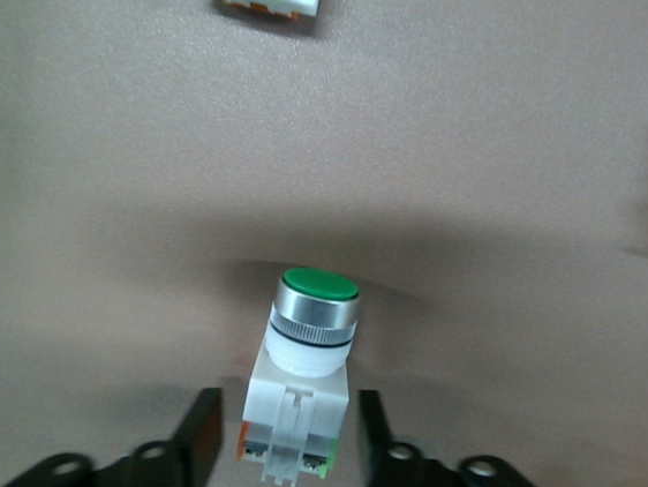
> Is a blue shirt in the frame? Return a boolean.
False
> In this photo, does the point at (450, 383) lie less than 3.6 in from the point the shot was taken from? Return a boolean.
False
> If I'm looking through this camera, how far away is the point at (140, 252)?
Around 6.2 in.
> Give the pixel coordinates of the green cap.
(322, 284)
